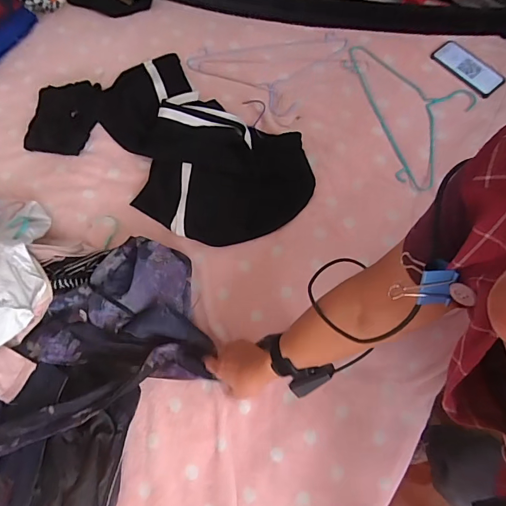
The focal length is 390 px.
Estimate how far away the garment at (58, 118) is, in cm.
91.9
